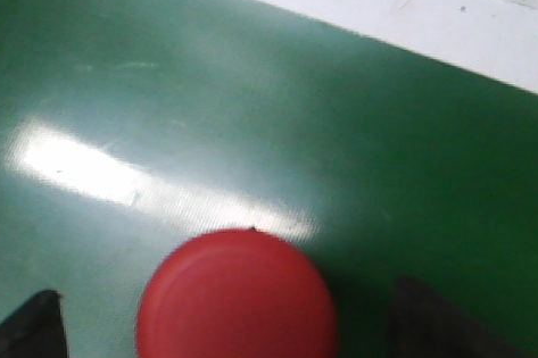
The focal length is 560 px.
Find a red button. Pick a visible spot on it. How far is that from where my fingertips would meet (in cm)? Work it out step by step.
Where the fingertips would meet: pixel (235, 328), depth ≈ 11.7 cm
Red button: pixel (238, 330), depth ≈ 11.3 cm
Forward = object depth - fingertip depth = 11.3 - 11.7 = -0.4 cm
Right of the fingertips ≈ 0.1 cm
Down from the fingertips ≈ 0.0 cm
Straight-line distance = √(forward² + right² + down²) = √((-0.4)² + 0.1² + 0.0²) = 0.4 cm
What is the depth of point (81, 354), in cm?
18.0
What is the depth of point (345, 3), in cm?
25.7
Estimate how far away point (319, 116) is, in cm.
18.3
